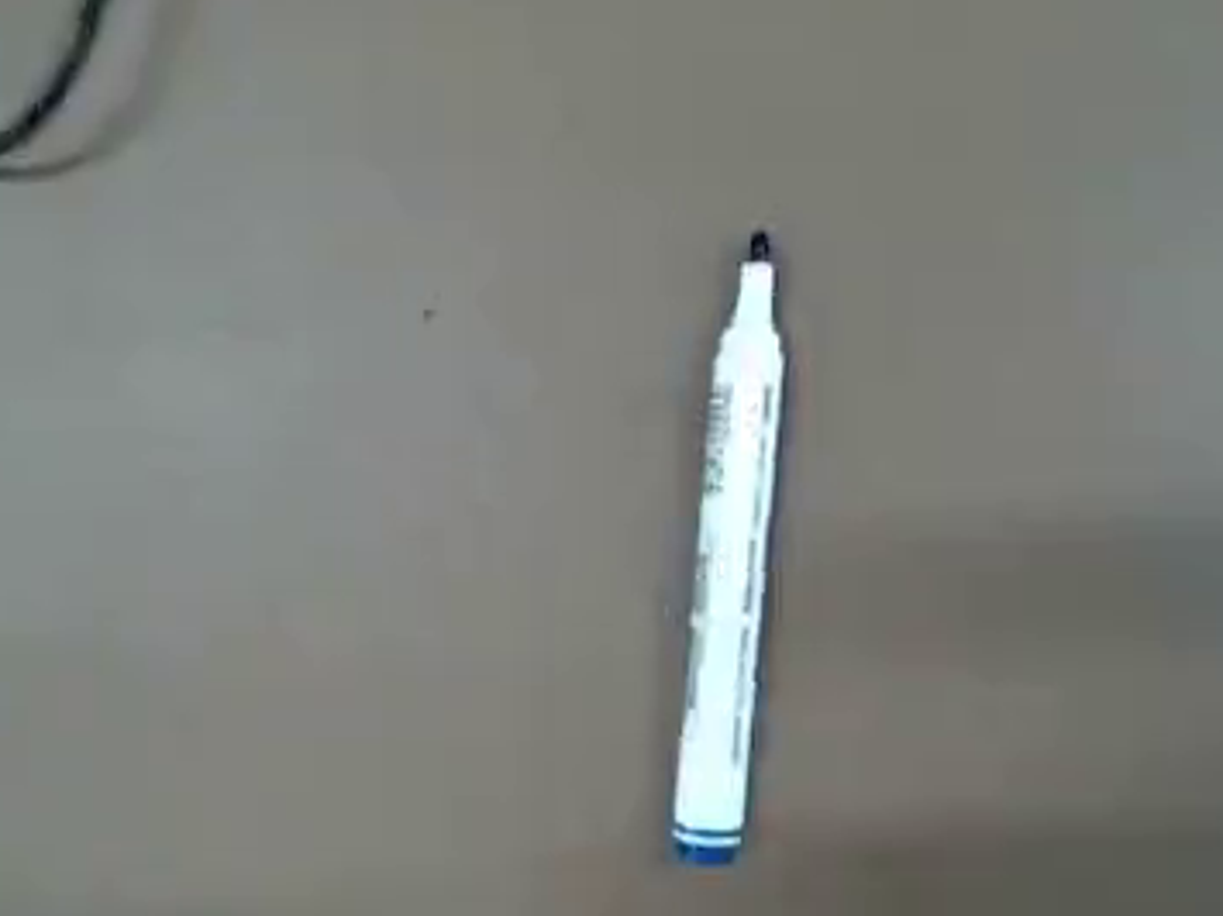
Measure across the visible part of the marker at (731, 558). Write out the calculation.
Physical size ≈ 14.0 cm
Opposite edges: (705, 864), (760, 233)
Size in pixels = √((760 − 705)² + (864 − 233)²) = 633 px
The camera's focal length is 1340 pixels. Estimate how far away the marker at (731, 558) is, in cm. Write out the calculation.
Distance = focal length × physical size ÷ size in pixels = 1340 × 14.0 ÷ 633 = 29.6 cm
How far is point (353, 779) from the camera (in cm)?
30.7
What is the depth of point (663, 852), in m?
0.307
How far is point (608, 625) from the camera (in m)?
0.302
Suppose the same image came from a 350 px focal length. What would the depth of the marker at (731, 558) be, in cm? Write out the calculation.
Distance = focal length × physical size ÷ size in pixels = 350 × 14.0 ÷ 633 = 7.7 cm
